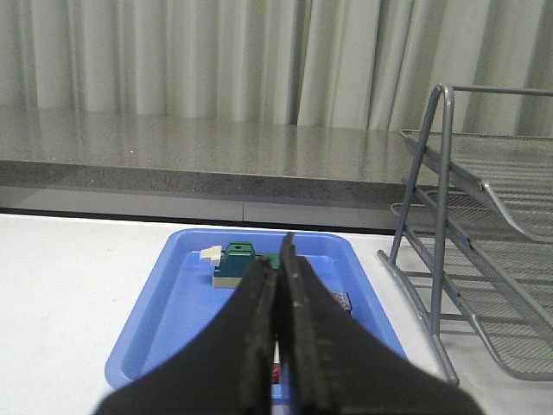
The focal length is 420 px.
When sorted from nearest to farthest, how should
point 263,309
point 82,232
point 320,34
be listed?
point 263,309, point 82,232, point 320,34

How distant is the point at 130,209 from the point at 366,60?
0.815m

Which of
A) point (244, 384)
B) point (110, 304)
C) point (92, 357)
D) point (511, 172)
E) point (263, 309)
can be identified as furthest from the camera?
point (511, 172)

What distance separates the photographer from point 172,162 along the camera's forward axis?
0.761m

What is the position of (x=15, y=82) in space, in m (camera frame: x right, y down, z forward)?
(-0.767, -0.309, 1.250)

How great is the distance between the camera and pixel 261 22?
1220mm

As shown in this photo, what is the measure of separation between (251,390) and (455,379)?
40.0 cm

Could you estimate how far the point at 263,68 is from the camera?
1.262m

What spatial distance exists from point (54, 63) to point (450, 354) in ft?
4.154

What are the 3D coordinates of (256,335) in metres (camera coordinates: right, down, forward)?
(-0.004, 0.027, 0.079)

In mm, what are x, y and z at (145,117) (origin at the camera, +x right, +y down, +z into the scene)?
(-383, -207, 1237)

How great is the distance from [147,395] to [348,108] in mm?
1258

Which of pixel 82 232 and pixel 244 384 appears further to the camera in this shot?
pixel 82 232

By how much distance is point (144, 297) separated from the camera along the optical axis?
0.458 m

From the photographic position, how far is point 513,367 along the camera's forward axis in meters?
0.388

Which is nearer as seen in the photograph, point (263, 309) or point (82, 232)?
point (263, 309)

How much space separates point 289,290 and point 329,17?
4.058ft

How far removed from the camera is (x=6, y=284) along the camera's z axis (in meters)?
0.522

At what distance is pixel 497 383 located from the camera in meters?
0.410

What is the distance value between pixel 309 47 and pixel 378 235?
0.680 meters

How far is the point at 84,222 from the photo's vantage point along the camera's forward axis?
2.348 ft

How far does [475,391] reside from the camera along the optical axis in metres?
0.397

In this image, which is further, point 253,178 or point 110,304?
point 253,178
